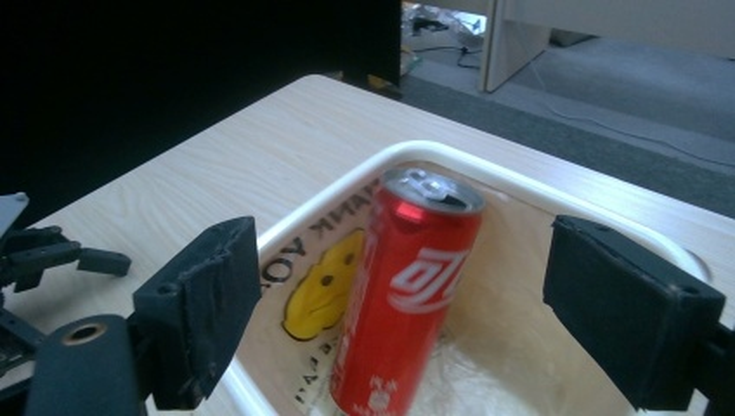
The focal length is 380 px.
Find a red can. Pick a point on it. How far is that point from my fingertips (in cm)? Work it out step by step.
Where the fingertips would meet: pixel (396, 229), depth ≈ 11.2 cm
Red can: pixel (408, 295), depth ≈ 18.5 cm
Ahead = object depth - fingertip depth = 18.5 - 11.2 = 7.3 cm
Right of the fingertips ≈ 1.1 cm
Down from the fingertips ≈ 3.6 cm
Total distance = √(ahead² + right² + down²) = √(7.3² + 1.1² + 3.6²) = 8.2 cm
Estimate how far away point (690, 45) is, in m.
1.169
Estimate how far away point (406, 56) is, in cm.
197.0
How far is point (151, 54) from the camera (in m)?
0.973
